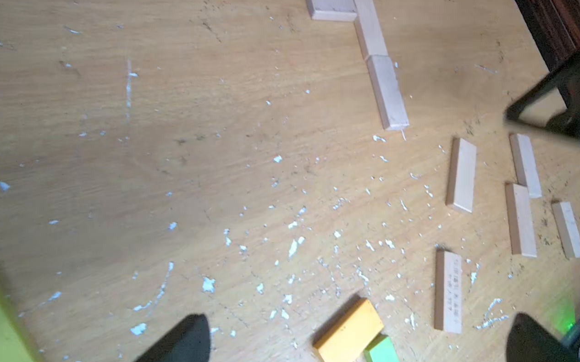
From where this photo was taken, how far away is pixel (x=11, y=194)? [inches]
Roughly 10.1 in
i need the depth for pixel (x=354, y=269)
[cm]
Roughly 30.5 cm
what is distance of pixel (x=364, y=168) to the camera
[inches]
Roughly 13.1 in
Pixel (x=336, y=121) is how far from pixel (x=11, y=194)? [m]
Roughly 0.263 m
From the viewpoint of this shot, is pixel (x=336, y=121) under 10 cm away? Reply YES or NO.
NO
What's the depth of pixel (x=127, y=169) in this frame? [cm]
Roughly 27.7 cm
